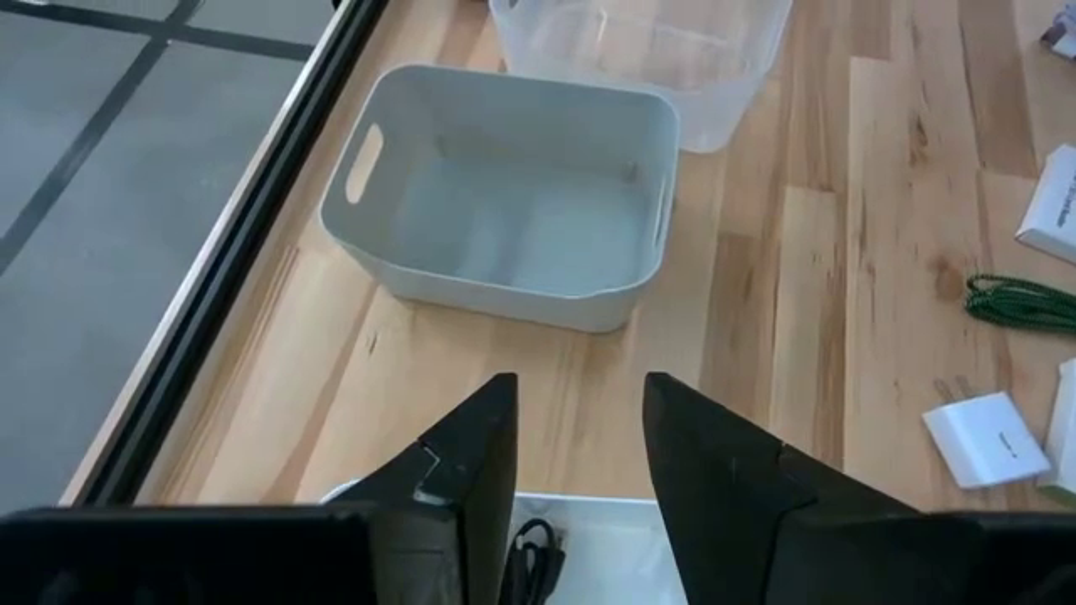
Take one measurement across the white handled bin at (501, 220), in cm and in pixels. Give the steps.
Physical size: about 15.1 cm
Edge pixels: (478, 309), (520, 78)
Apparent size = sqrt((520 - 478)^2 + (309 - 78)^2) = 235 px
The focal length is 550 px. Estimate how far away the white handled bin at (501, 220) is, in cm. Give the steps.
Distance from the camera = focal length * physical size / apparent size = 550 * 15.1 / 235 = 35.3 cm
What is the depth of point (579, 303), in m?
0.308
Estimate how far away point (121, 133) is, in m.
1.545
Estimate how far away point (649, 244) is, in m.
0.366
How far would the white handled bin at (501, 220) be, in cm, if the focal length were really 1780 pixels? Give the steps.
Distance from the camera = focal length * physical size / apparent size = 1780 * 15.1 / 235 = 114.4 cm
